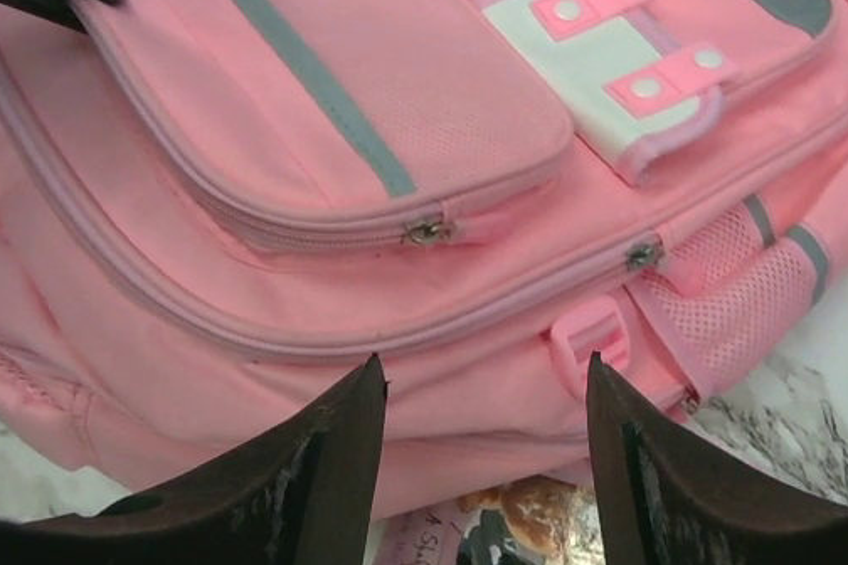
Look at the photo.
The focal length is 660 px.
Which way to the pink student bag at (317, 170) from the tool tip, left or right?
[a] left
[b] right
[a] left
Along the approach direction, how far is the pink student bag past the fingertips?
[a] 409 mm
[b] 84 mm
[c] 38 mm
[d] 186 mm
[b] 84 mm
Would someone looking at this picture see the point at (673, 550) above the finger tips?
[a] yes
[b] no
[b] no
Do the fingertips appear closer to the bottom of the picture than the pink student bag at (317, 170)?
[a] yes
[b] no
[a] yes
